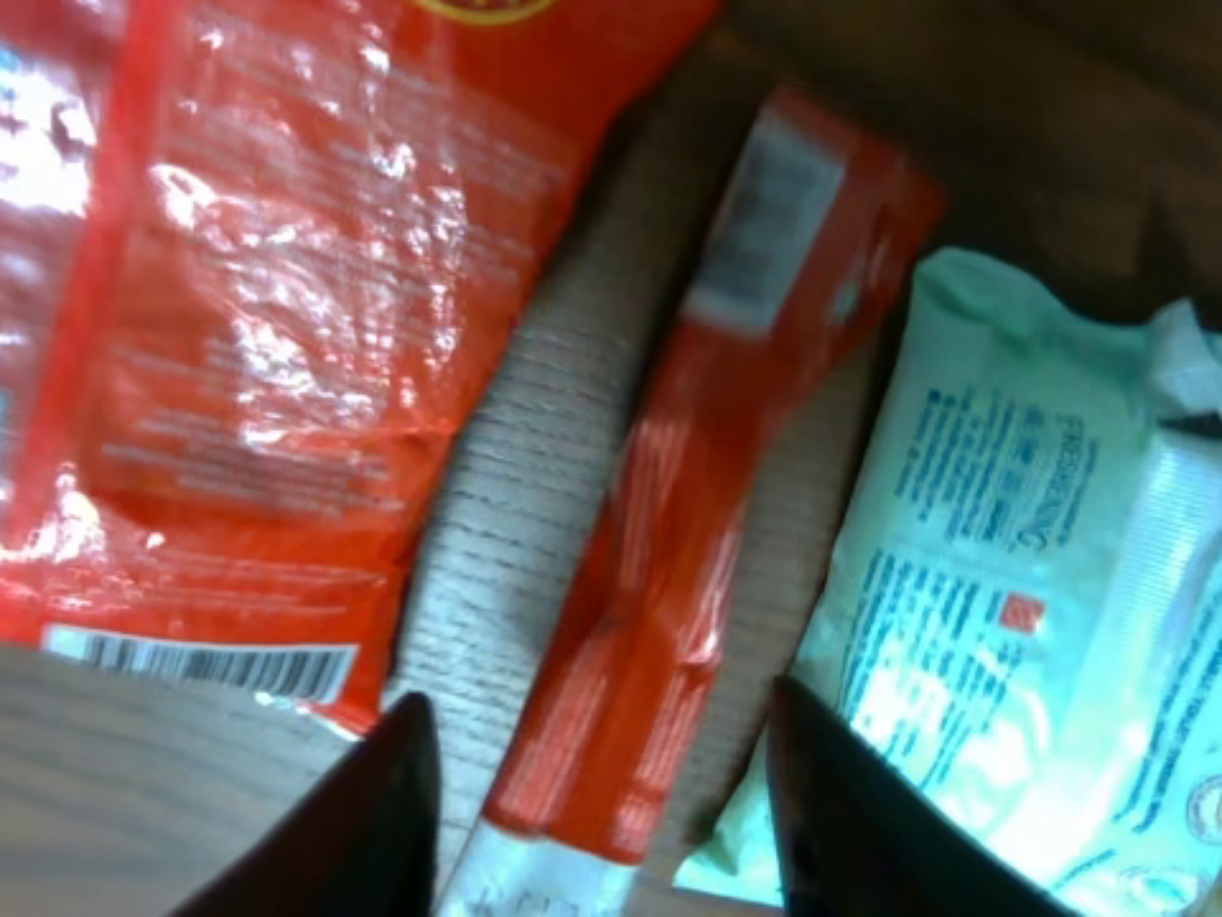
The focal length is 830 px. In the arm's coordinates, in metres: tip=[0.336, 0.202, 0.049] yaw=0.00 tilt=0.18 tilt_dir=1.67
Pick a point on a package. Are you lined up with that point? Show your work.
Package: at (1126, 497)
Going straight down, the gripper lands at: (586, 636)
Gap right in the picture ≈ 0.076 m
Gap up in the picture ≈ 0.023 m
Picture right, in the arm's axes = (cos(yaw), sin(yaw)) = (cos(0.00), sin(0.00)) = (1.000, 0.000)
Picture up, in the arm's axes = (-sin(yaw), cos(yaw)) = (0.000, 1.000)
Move = gap right × picture right + gap up × picture up = 0.076 × (1.000, 0.000) + 0.023 × (0.000, 1.000) = (0.076, 0.023) m
Target = tip + move = (0.336, 0.202) + (0.076, 0.023) = (0.412, 0.225) m
Length of the move = √(0.076² + 0.023²) = 0.079 m
Lined up (within 0.02 m)? 0.079 ≥ 0.02, so no
